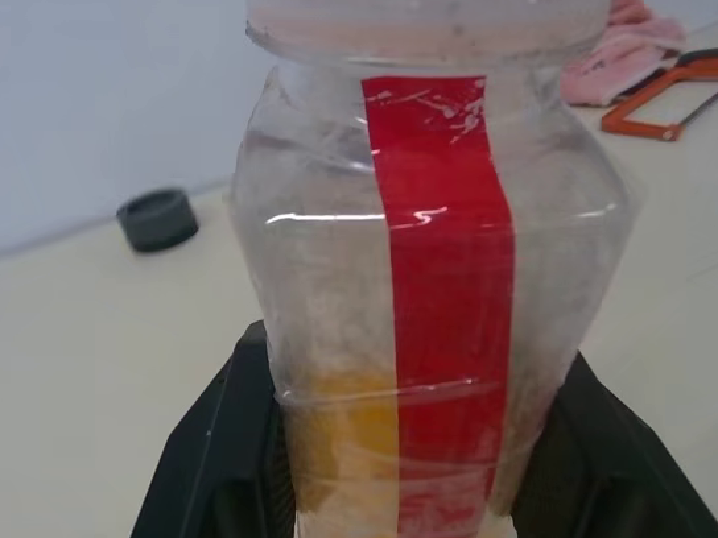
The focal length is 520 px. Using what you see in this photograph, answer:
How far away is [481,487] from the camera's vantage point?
0.067 meters

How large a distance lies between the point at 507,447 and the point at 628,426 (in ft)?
0.048

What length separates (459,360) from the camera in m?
0.060

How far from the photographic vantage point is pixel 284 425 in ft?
0.222

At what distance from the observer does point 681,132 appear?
1.491 ft

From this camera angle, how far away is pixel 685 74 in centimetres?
55.8

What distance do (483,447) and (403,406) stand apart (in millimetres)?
12

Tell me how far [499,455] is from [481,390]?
11 mm

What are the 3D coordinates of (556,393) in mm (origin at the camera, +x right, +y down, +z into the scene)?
(25, 16, 67)

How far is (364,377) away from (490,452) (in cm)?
1.9

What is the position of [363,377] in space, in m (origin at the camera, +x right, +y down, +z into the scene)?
(0.001, 0.013, 0.061)

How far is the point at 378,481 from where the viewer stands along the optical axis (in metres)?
0.065

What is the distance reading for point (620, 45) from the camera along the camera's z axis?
2.024 ft

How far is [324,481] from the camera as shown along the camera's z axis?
0.068 meters

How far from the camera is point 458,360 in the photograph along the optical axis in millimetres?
60

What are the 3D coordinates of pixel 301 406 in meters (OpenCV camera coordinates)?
(-0.007, 0.017, 0.065)
